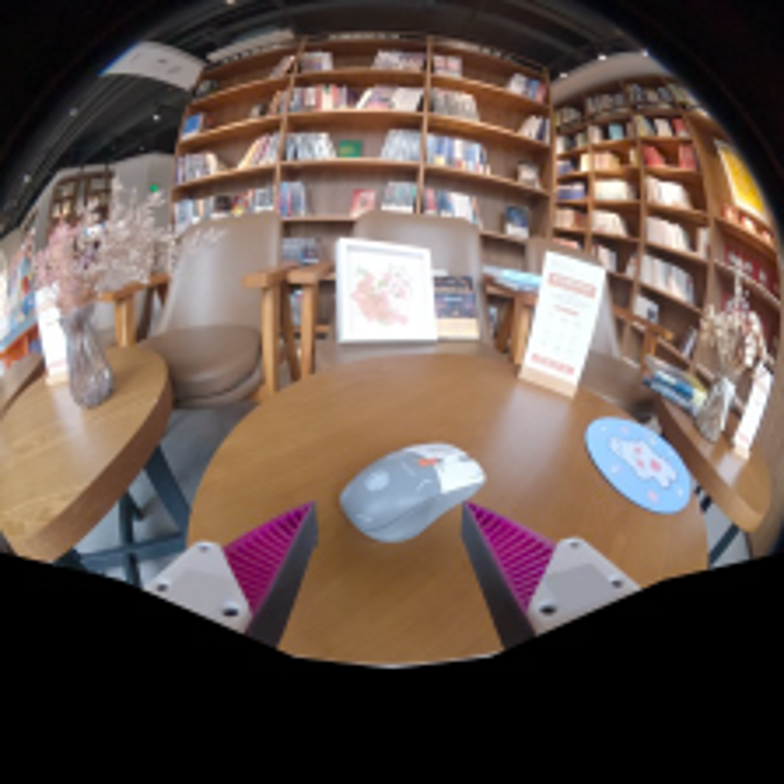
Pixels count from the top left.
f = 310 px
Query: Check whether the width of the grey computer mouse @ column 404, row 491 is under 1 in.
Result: No
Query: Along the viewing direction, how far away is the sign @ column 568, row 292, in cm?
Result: 39.9 cm
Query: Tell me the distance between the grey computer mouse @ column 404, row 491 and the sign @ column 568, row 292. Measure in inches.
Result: 15.4 in
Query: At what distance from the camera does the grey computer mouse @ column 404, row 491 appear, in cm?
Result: 21.6 cm
